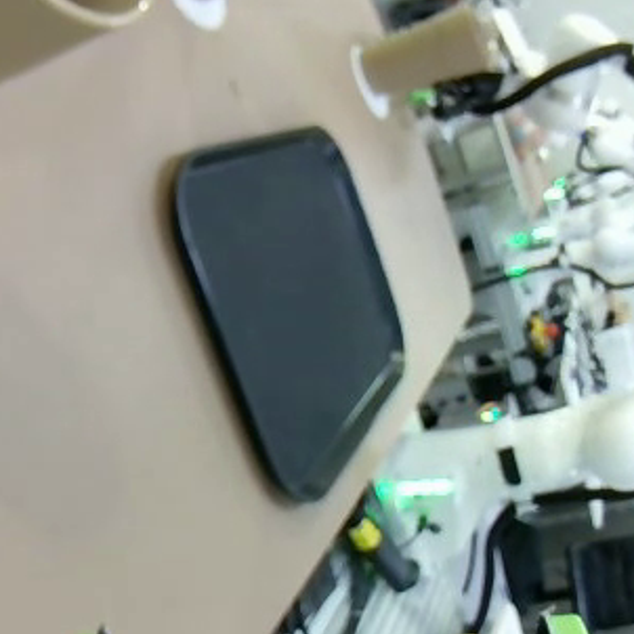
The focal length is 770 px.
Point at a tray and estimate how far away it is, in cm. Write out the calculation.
Pixel: (288, 305)
Edge pixels: (241, 143), (349, 456)
Size in pixels = sqrt((349 - 241)^2 + (456 - 143)^2) = 331 px
Actual size ≈ 26.4 cm
Depth = focal length * actual size / size in pixels = 770 * 26.4 / 331 = 61.4 cm
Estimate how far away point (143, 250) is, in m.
0.46
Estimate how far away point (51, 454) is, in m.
0.36
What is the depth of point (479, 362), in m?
2.65
